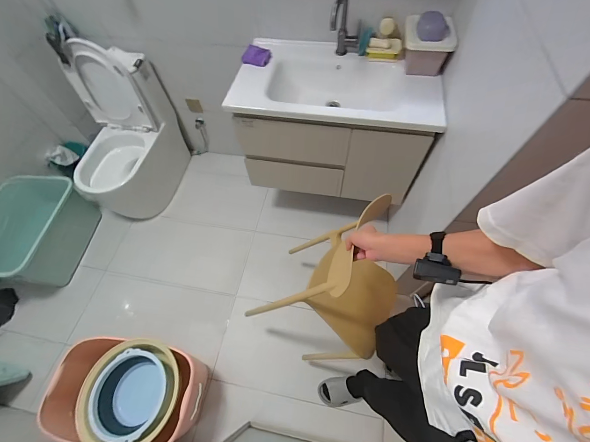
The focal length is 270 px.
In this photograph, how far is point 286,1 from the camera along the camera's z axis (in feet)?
3.42

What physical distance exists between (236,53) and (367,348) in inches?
53.34

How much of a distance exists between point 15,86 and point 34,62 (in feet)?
0.53

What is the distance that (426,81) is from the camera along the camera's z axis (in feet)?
3.38

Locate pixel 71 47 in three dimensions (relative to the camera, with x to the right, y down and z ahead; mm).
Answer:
(-932, -725, 1137)

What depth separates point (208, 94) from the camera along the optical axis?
149.3cm

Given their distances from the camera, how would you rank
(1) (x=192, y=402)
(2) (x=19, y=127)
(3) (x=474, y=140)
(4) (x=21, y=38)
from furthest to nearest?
1. (2) (x=19, y=127)
2. (4) (x=21, y=38)
3. (1) (x=192, y=402)
4. (3) (x=474, y=140)

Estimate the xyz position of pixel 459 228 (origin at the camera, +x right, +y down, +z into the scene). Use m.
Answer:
(0.463, 0.022, 0.769)

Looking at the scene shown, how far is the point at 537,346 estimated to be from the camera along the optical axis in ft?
0.80

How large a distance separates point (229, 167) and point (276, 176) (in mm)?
661

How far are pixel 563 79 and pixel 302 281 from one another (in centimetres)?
121.9

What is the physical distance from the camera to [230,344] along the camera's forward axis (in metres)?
1.29

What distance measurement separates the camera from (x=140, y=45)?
1.32 metres

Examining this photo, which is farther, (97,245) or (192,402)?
(97,245)

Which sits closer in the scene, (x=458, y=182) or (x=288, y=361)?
(x=458, y=182)

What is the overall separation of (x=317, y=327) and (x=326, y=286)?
680mm

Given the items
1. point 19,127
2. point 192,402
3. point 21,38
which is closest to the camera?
point 192,402

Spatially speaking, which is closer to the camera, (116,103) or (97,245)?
(116,103)

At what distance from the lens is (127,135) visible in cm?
151.9

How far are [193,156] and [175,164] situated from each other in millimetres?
284

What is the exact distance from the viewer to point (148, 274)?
1623 mm

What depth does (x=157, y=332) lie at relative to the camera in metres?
1.42

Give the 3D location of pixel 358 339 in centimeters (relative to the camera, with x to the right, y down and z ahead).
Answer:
(20.6, 38.9, 89.3)
